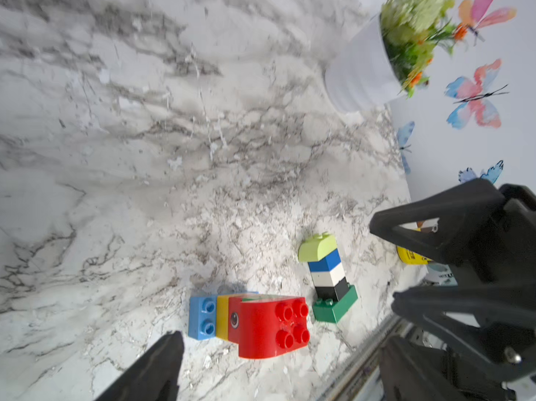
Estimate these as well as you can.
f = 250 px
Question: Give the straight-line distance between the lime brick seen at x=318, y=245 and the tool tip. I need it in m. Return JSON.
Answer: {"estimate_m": 0.222}

